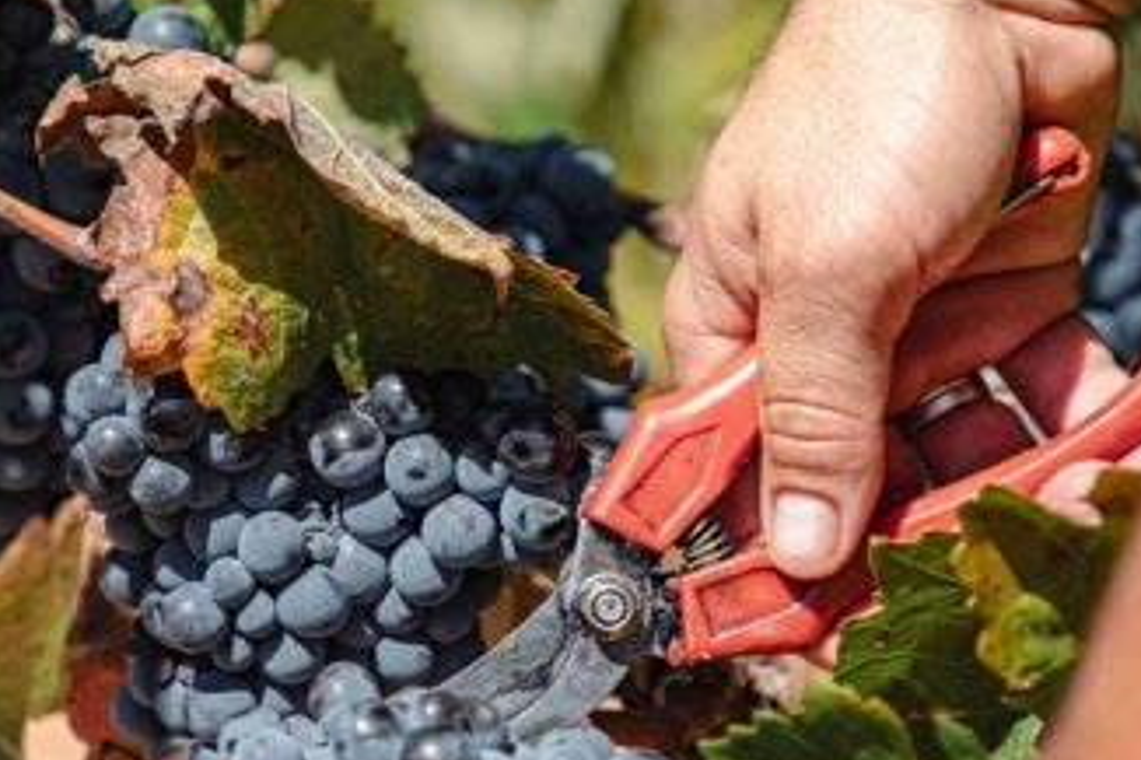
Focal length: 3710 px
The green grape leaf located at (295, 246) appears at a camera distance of 33.2 in.
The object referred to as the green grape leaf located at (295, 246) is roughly 5.6 in long.
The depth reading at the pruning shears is 34.0 in.
